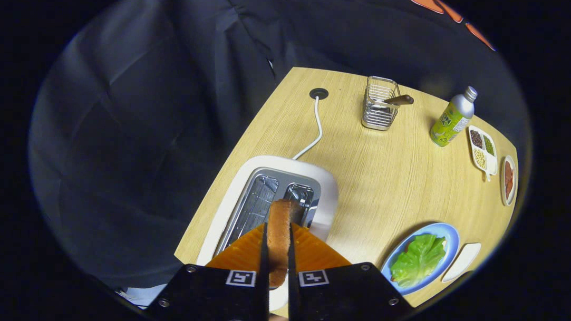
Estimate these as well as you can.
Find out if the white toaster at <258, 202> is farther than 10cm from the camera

Yes.

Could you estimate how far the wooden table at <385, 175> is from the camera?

Roughly 31.9cm.

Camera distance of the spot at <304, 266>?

Roughly 7.8cm.

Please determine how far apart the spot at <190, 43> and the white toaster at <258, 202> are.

Roughly 73.3cm.

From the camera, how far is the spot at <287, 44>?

Roughly 64.1cm.

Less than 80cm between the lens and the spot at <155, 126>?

Yes.

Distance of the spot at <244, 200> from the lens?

Roughly 18.3cm.

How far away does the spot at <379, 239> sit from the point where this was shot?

Roughly 26.1cm.

